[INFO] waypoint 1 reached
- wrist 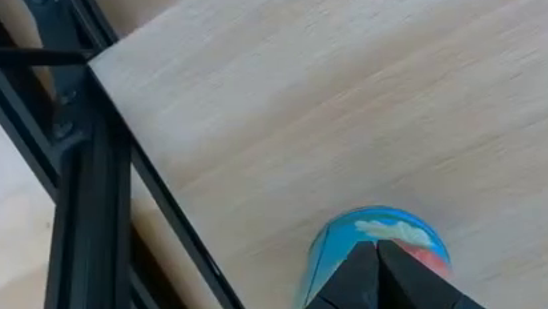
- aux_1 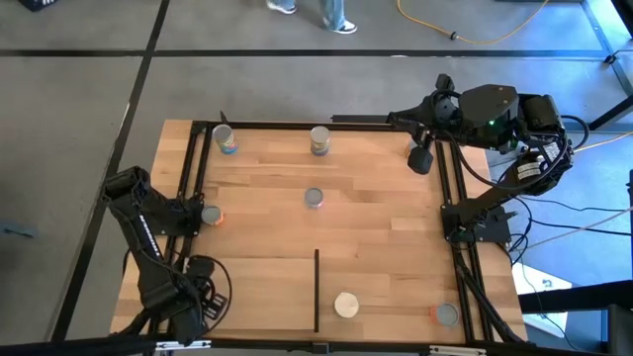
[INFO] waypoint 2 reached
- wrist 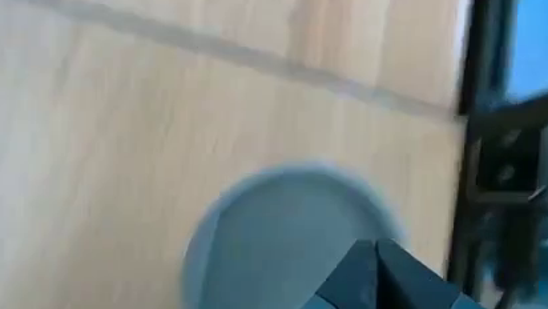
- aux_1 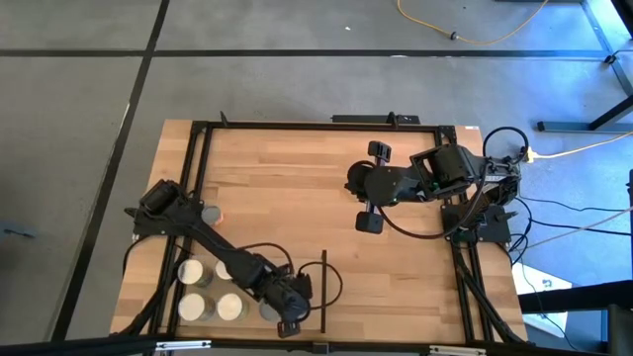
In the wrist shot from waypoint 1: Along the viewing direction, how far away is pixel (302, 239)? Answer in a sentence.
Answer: The scene depth at pixel (302, 239) is 0.199 meters.
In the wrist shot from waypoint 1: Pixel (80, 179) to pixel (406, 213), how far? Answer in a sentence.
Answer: The 3D distance between pixel (80, 179) and pixel (406, 213) comes to 0.141 meters.
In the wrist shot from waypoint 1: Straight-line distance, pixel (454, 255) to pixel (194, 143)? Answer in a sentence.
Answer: The vector from pixel (454, 255) to pixel (194, 143) has a length of 0.128 meters.
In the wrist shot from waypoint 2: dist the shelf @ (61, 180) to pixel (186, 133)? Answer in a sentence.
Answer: A string stretched from the shelf @ (61, 180) to pixel (186, 133) would measure 0.040 meters.
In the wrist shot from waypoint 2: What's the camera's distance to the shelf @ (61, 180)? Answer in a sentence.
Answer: Seen from the camera, the shelf @ (61, 180) lies at a depth of 0.139 meters.
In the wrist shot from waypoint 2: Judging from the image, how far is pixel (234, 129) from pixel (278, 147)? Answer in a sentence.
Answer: Between pixel (234, 129) and pixel (278, 147), the distance is 0.016 meters.
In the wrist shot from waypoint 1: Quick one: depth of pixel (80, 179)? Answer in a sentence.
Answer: The estimated depth of pixel (80, 179) from the camera is 0.194 meters.
